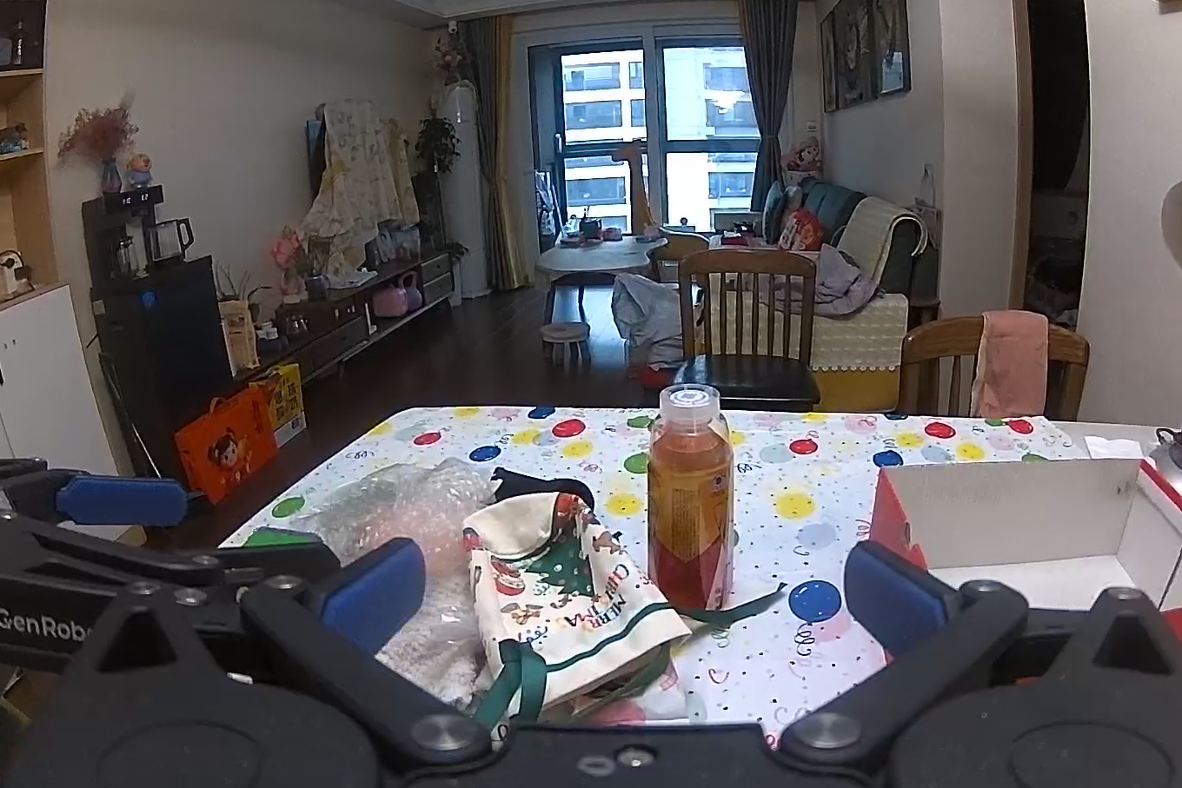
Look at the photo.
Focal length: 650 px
the Christmas-print cloth at (572, 615) aperture needed - 11.6 cm.
distance between the Christmas-print cloth at (572, 615) and the bubble wrap at (436, 651) - 10.3 cm.
greater camera distance (the balloon-print cloth at (808, 470), the bubble wrap at (436, 651)) - The balloon-print cloth.
the Christmas-print cloth at (572, 615) camera depth - 43.6 cm.
